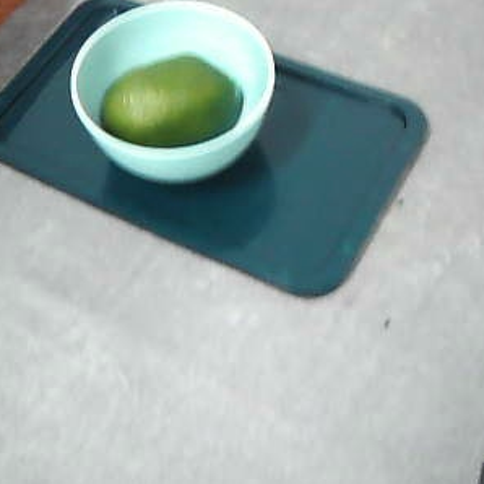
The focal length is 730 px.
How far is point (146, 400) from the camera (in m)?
0.40
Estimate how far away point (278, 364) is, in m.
0.41
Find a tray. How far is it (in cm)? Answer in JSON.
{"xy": [343, 182], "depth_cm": 45.9}
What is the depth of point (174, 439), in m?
0.39
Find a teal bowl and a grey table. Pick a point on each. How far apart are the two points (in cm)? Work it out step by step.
Teal bowl: at (166, 34), depth ~ 46.4 cm
Grey table: at (166, 458), depth ~ 38.4 cm
Difference across the image ~ 25.2 cm
Depth difference = 46.4 - 38.4 = 8.0 cm
Total distance = sqrt(difference across the image**2 + depth difference**2) = sqrt(25.2**2 + 8.0**2) = 26.4 cm
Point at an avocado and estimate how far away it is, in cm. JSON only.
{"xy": [172, 101], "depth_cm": 42.6}
